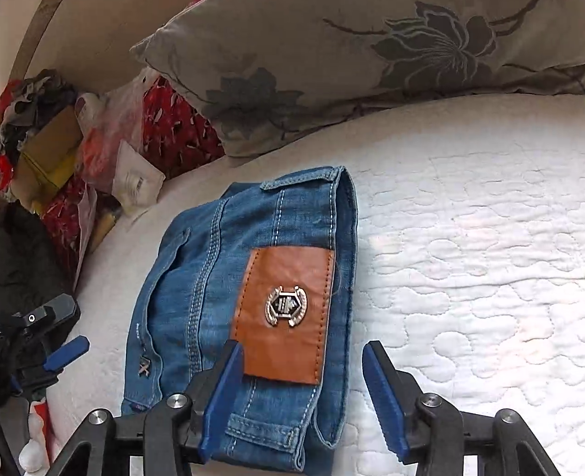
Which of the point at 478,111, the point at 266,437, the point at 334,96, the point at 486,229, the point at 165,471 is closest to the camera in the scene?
the point at 165,471

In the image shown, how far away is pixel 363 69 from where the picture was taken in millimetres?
292

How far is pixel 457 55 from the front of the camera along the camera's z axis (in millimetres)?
237

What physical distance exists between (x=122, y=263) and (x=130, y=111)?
14.23 inches

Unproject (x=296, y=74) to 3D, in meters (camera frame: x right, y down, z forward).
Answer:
(0.004, -0.208, 0.314)

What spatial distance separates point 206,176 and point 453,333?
1.495 ft

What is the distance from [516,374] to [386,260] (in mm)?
117

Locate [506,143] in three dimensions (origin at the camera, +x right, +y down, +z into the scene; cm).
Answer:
(20.2, -9.9, 20.2)

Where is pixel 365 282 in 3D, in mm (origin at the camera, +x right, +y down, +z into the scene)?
(50, 30, 185)

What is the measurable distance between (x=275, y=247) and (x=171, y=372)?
0.111 meters

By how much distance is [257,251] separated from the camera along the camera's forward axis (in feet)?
0.580

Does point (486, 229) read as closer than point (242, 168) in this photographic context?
Yes

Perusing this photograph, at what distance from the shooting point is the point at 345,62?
0.948 ft

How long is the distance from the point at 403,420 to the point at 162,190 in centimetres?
62.6

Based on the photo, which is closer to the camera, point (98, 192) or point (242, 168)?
point (242, 168)

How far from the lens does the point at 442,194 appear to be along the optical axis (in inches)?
7.93

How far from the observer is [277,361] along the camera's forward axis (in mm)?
133

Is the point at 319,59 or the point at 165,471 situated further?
the point at 319,59

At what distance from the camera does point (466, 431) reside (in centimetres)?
5.7

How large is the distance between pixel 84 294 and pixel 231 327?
1.832ft

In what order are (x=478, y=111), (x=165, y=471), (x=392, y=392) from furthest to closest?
(x=478, y=111), (x=392, y=392), (x=165, y=471)

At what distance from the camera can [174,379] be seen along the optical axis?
16.1cm

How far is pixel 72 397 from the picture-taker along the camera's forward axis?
0.289 metres
